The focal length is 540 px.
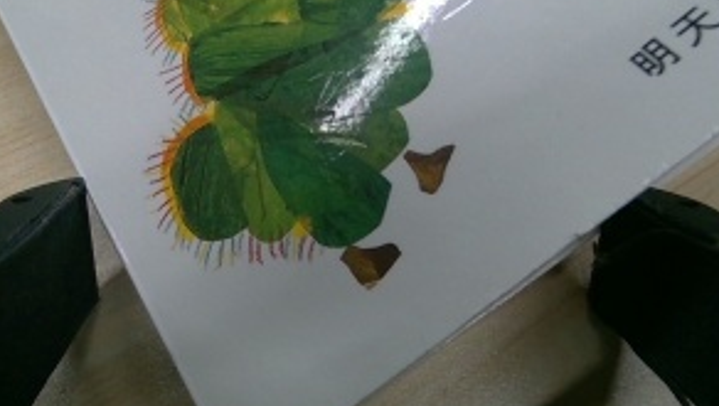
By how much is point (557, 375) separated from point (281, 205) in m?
0.058

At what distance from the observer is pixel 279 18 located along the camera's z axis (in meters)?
0.078

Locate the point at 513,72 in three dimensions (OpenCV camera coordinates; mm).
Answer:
(19, -17, 70)

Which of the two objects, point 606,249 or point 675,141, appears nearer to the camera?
point 675,141

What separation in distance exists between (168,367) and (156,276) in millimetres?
24

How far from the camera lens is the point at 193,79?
0.079m

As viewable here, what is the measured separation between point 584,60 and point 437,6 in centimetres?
2.0

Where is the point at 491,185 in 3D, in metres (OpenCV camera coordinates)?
(0.016, -0.002, 0.069)

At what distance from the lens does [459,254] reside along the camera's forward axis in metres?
0.069

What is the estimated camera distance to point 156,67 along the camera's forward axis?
0.082m

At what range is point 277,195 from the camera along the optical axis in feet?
0.242

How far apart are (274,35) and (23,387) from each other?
0.196 ft

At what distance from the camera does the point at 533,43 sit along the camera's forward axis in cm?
7.0

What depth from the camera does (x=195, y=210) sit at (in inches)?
2.99

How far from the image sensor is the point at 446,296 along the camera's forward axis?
0.225 ft

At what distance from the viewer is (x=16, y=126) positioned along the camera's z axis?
10.8cm

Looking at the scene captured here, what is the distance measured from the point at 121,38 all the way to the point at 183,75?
0.015 metres

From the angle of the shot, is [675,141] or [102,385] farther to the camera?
[102,385]

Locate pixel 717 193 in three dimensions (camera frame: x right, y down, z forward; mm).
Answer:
(72, -2, 117)

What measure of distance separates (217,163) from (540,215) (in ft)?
0.144

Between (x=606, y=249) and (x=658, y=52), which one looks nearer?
(x=658, y=52)
